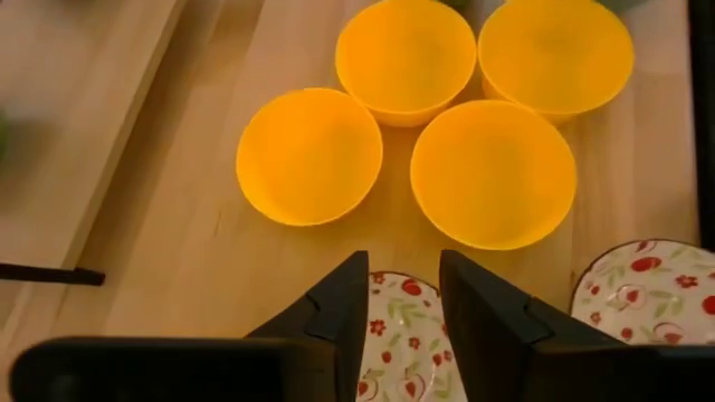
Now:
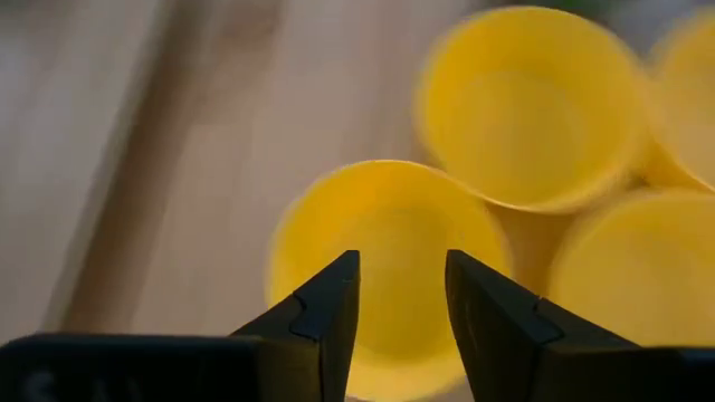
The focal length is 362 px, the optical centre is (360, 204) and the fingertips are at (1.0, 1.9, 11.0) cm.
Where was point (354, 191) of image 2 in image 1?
[293, 114]
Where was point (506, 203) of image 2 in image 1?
[386, 110]
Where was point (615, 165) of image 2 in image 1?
[458, 86]
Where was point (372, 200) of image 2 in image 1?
[306, 121]
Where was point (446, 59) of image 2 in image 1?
[351, 29]
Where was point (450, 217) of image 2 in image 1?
[352, 127]
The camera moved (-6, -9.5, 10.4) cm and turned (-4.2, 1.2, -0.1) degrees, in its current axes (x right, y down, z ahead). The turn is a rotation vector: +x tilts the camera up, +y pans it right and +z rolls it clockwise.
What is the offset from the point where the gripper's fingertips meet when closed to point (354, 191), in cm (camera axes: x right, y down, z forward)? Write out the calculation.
Match in image 1: (293, 114)
Lens distortion: small
Without the rotation = (293, 114) rotated by (4.2, -1.2, 0.1) degrees = (284, 85)
Parallax in y = 85 − 191 = -106 px
Pixels from centre = 85 − 204 = -119 px
Depth = (focal length × move down − pixels from centre × move ahead) ÷ parallax = (362 × (-9.5) − (-119) × 10.4) ÷ (-106) = (-3439 − (-1237.6)) ÷ (-106) = -2201.4 ÷ (-106) = 20.8 cm
Right of the camera = (x − centre x) × depth ÷ focal length = (354 − 360) × 20.8 ÷ 362 = -0.3 cm
Down from the camera = (y − centre y) × depth ÷ focal length = (191 − 204) × 20.8 ÷ 362 = -0.7 cm
Offset = (right, down, depth) − fingertips = (-0.3, -0.7, 20.8) − (1.0, 1.9, 11.0) = (-1.3, -2.6, 9.8) cm
Between the fingers? no
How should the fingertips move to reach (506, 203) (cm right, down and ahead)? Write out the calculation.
Match in image 1: (386, 110)
Lens distortion: small
Without the rotation = (386, 110) rotated by (4.2, -1.2, 0.1) degrees = (379, 81)
Parallax in x = 379 − 506 = -127 px
Pixels from centre = 379 − 360 = 19 px
Depth = (focal length × move right − pixels from centre × move ahead) ÷ parallax = (362 × (-6) − 19 × 10.4) ÷ (-127) = (-2172 − 197.6) ÷ (-127) = -2369.6 ÷ (-127) = 18.7 cm
Right of the camera = (x − centre x) × depth ÷ focal length = (506 − 360) × 18.7 ÷ 362 = 7.5 cm
Down from the camera = (y − centre y) × depth ÷ focal length = (203 − 204) × 18.7 ÷ 362 = -0.1 cm
Offset = (right, down, depth) − fingertips = (7.5, -0.1, 18.7) − (1.0, 1.9, 11.0) = (6.5, -2.0, 7.7) cm
Between the fingers? no
